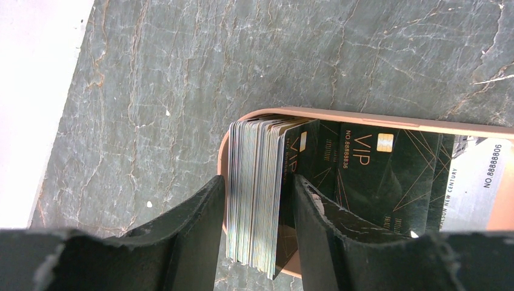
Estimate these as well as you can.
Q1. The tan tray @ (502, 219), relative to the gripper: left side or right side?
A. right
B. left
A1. A

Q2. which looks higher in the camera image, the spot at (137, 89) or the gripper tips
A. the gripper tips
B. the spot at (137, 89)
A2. B

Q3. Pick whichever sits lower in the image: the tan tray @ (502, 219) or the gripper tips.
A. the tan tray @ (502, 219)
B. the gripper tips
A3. A

